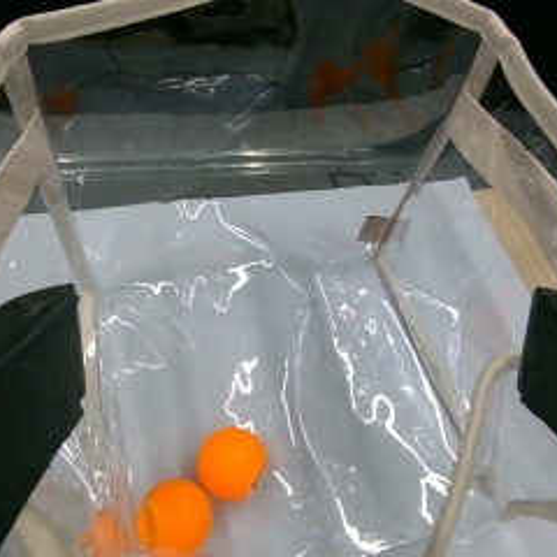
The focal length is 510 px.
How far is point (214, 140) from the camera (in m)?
0.314
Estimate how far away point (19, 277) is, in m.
0.363
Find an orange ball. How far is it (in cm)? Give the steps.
Position in the image: (233, 453)
Opposite edges: (214, 495), (246, 430)
Size in pixels = √((246 - 214)² + (495 - 430)²) = 72 px
Real size ≈ 3.9 cm
Depth = focal length × real size / size in pixels = 510 × 3.9 / 72 = 27.6 cm
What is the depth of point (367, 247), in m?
0.401
